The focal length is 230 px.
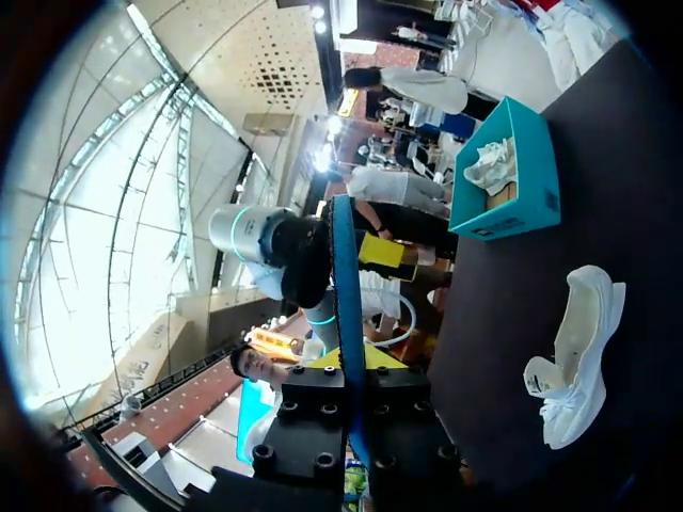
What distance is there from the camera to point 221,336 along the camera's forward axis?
5054 millimetres

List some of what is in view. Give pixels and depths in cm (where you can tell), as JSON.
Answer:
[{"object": "white shoe", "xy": [576, 363]}, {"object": "insole", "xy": [345, 287], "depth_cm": 8.9}]

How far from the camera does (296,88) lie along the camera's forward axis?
14.223ft

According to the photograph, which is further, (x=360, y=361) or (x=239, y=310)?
(x=239, y=310)

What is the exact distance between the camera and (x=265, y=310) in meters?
6.988

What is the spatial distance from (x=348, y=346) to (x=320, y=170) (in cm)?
725.2

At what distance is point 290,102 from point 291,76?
0.928 metres

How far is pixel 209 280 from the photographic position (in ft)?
15.532

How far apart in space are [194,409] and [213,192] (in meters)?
4.648

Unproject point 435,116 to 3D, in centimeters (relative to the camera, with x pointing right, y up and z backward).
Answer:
(106.5, 196.9, -244.0)

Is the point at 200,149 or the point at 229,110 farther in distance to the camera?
the point at 229,110

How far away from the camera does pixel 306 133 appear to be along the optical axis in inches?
224.13

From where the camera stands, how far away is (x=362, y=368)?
0.273 feet

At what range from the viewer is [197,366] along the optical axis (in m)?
4.027

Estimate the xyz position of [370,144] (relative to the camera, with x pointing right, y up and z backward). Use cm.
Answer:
(29.9, 256.8, -441.7)

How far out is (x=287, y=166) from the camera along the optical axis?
5819mm

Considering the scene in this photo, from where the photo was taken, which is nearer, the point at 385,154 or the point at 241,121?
the point at 385,154

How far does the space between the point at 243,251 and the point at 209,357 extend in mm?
6090
